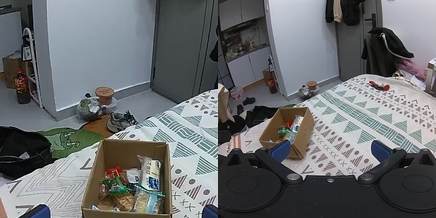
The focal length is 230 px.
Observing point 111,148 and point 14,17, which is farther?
point 14,17

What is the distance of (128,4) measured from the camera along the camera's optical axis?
1.585 metres

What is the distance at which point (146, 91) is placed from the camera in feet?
6.707

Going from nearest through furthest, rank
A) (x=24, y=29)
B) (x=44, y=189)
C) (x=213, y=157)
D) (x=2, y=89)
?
(x=44, y=189), (x=213, y=157), (x=24, y=29), (x=2, y=89)

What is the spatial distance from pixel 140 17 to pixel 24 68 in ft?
3.232

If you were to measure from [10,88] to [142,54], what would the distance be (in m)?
1.264

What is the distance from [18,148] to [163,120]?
658mm

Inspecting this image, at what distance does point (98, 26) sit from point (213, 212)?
155.6cm

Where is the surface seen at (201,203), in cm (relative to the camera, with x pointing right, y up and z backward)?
(20.3, -20.3, -44.9)

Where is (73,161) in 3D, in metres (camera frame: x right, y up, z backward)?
(-0.091, -0.133, -0.581)

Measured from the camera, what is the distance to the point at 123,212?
34.4 cm

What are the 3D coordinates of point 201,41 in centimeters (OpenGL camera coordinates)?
(63.8, 50.5, -152.3)

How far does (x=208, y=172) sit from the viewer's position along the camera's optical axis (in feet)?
1.766

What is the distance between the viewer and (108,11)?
1.514m

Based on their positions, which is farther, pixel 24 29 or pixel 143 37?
pixel 143 37

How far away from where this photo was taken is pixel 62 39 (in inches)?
55.78

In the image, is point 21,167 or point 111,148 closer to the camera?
point 111,148

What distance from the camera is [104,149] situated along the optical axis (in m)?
0.533

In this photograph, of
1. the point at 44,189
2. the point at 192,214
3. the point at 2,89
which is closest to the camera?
the point at 192,214

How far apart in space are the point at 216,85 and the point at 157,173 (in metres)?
0.904

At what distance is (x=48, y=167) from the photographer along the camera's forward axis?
55.7 centimetres

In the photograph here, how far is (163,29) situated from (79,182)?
62.45 inches

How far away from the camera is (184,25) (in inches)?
63.10
